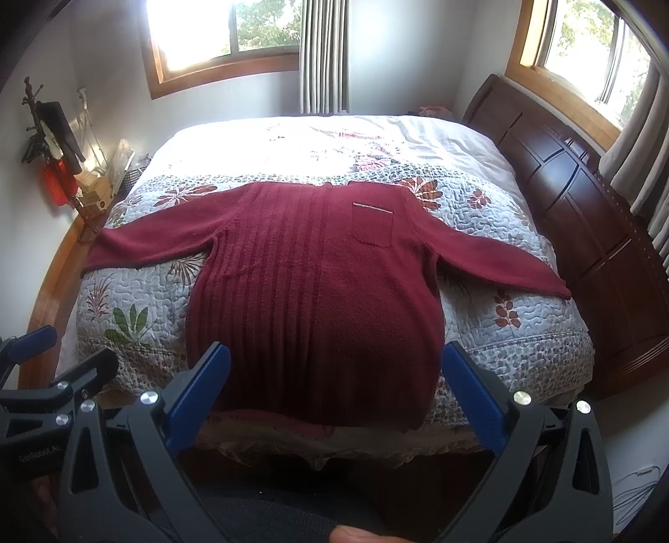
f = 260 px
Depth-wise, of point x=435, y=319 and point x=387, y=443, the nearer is point x=435, y=319.
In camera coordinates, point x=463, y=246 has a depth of 52.9 centimeters.
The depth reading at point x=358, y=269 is 42.9 centimeters.
